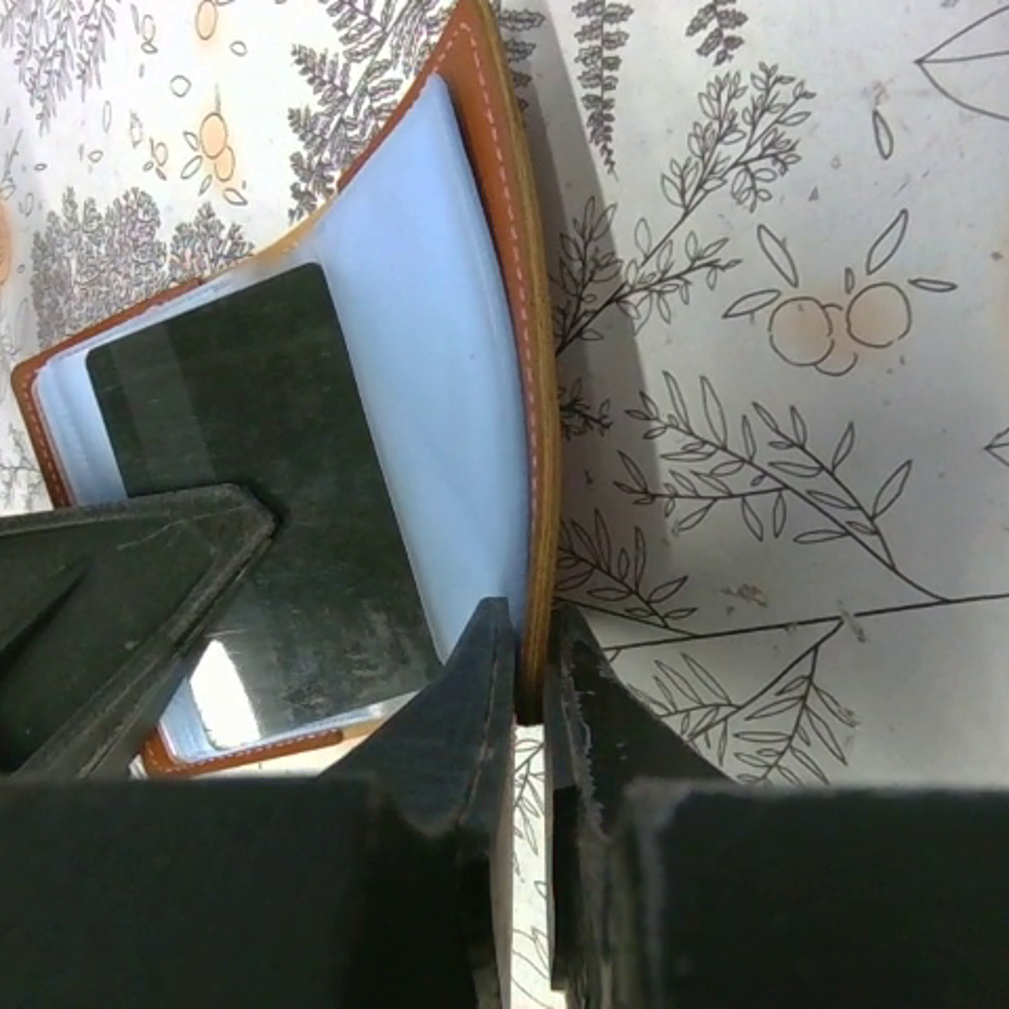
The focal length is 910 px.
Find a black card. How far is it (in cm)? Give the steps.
Pixel: (225, 389)
Endpoints: (200, 307), (332, 715)
Span in pixels = √((332 − 200)² + (715 − 307)²) = 429 px
Physical span ≈ 8.6 cm
Distance = focal length × physical span / span in pixels = 910 × 8.6 / 429 = 18.2 cm
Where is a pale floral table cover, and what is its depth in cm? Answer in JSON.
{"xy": [986, 251], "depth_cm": 10.5}
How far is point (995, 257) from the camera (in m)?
0.105
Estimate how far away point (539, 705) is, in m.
0.099
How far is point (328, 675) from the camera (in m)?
0.184
